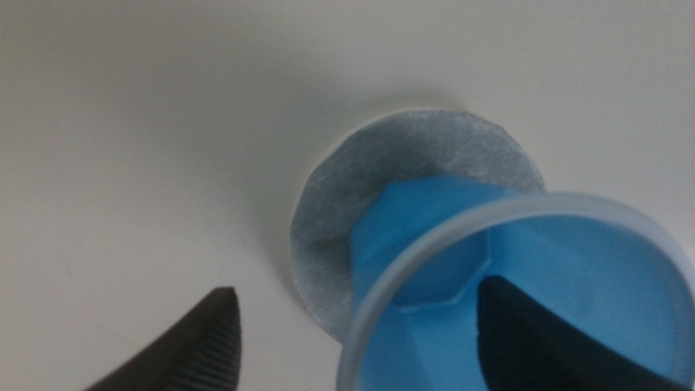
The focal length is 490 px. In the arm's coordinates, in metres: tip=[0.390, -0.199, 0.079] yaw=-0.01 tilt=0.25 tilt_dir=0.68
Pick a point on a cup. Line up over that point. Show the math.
Cup: pixel (436, 235)
Going straight down, the gripper lands at: (334, 266)
Offset right in the image ~ 0.033 m
Offset up in the image ~ 0.009 m
Image right, in the arm's axes = (cos(yaw), sin(yaw)) = (cos(-0.01), sin(-0.01)) = (1.000, -0.010)
Image up, in the arm's axes = (-sin(yaw), cos(yaw)) = (0.010, 1.000)
Move = offset right * image right + offset up * image up = 0.033 * (1.000, -0.010) + 0.009 * (0.010, 1.000) = (0.033, 0.009) m
New position = tip + move = (0.390, -0.199) + (0.033, 0.009) = (0.423, -0.190) m
Distance to move = sqrt(0.033**2 + 0.009**2) = 0.034 m
Already lined up (within 0.02 m)? 0.034 >= 0.02, so no
